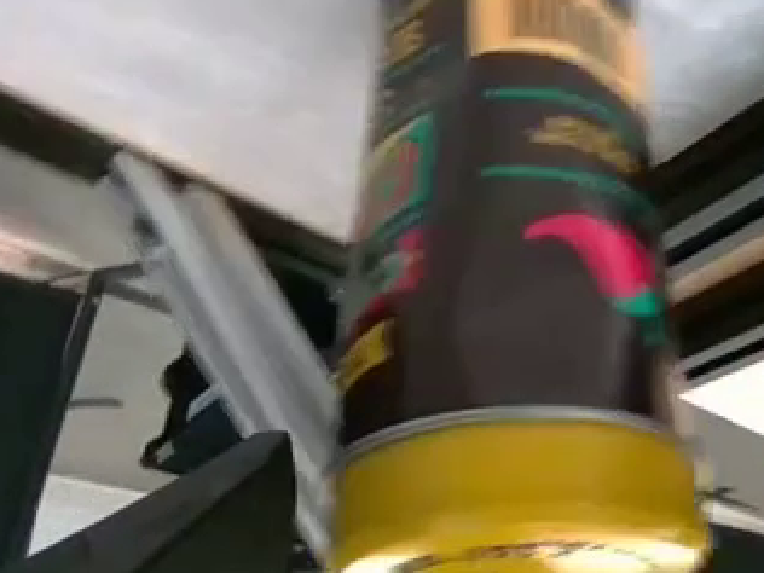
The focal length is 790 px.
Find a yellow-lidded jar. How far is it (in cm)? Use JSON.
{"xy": [499, 255], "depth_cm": 9.9}
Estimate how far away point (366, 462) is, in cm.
9.2
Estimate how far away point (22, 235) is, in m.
1.60
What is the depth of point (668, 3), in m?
0.16
